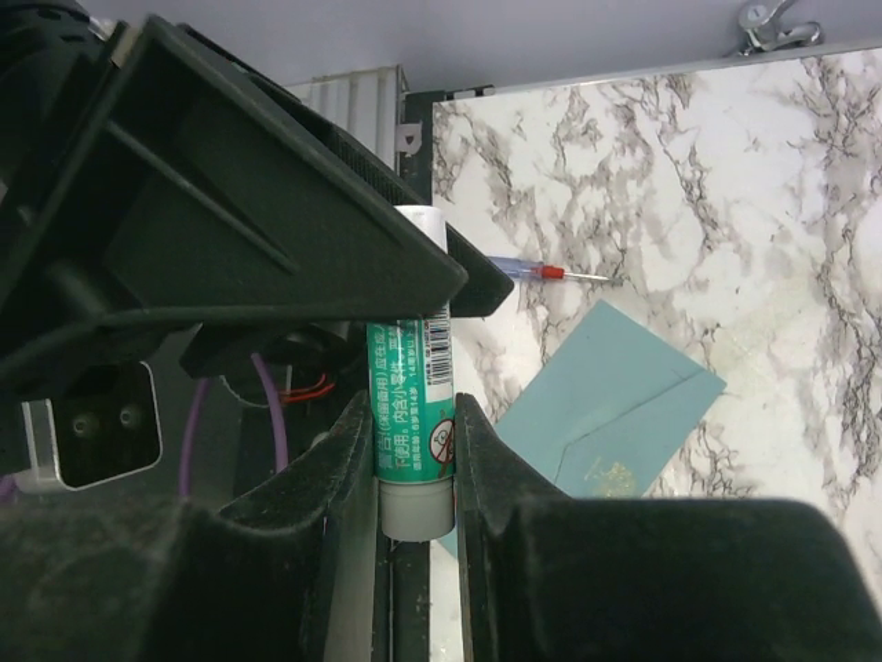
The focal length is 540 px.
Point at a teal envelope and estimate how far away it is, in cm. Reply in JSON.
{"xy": [616, 400], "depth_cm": 39.8}
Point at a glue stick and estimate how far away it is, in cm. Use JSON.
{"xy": [408, 352], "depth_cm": 11.5}
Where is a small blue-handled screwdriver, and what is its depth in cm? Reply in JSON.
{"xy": [521, 269], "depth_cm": 43.6}
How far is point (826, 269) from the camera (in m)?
0.406
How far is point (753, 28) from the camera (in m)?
0.480
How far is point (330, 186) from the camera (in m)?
0.108
